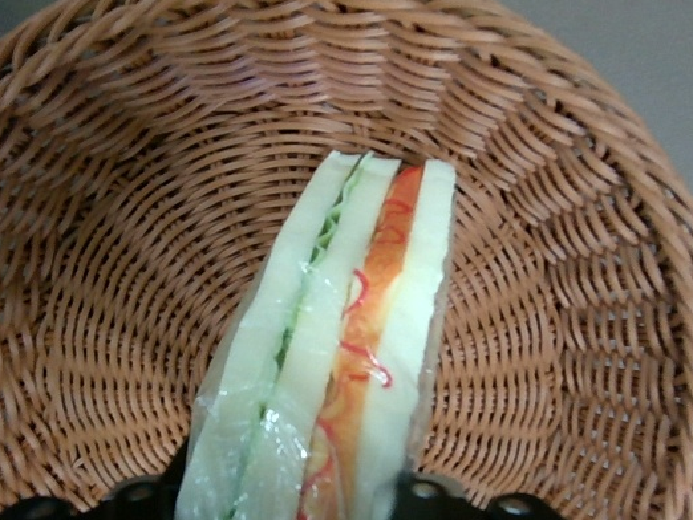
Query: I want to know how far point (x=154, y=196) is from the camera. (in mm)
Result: 199 mm
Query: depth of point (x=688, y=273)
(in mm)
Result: 157 mm
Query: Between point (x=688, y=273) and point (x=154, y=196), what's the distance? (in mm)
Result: 186 mm
